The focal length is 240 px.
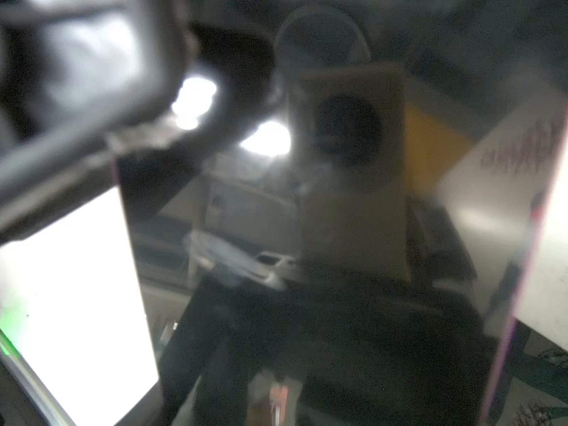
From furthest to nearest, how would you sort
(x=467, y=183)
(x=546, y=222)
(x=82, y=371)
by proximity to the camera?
1. (x=82, y=371)
2. (x=546, y=222)
3. (x=467, y=183)

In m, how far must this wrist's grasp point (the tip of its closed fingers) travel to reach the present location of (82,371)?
0.237

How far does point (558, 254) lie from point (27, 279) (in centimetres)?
45.8

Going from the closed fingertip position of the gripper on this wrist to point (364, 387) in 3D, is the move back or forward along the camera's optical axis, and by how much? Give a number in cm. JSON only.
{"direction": "back", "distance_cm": 5.8}

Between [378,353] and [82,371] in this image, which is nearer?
[378,353]

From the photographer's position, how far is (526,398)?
14.2 centimetres

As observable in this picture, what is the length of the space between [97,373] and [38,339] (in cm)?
6.9

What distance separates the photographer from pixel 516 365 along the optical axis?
0.146 m

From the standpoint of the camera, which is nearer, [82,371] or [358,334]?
[358,334]

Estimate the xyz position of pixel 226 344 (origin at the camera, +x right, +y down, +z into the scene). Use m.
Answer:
(-0.010, 0.022, 0.043)

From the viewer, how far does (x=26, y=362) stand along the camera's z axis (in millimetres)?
235

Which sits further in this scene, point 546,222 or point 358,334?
point 546,222

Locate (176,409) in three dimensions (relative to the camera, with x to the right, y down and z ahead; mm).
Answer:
(-19, 33, 45)

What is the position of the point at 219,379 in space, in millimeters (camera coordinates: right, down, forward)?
(-11, 27, 43)

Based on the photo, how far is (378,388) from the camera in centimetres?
3.8

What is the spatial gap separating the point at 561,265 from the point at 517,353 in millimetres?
65

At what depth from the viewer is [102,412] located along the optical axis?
0.702 ft

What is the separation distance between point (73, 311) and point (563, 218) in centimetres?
41.1

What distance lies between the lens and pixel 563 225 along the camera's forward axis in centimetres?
15.7

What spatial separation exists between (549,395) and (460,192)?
203 millimetres

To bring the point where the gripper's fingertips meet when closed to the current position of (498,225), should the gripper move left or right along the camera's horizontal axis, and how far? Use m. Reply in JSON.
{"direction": "right", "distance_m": 0.034}

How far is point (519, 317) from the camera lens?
0.500 feet

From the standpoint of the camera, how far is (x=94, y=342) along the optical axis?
0.739 feet

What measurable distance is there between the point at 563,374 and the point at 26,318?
43.3 centimetres

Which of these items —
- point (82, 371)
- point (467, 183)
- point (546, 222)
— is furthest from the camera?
point (82, 371)

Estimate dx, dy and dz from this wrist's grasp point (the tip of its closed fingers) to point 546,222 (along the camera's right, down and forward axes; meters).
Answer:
(0.183, -0.043, 0.064)

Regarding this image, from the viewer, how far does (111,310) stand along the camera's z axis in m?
0.227
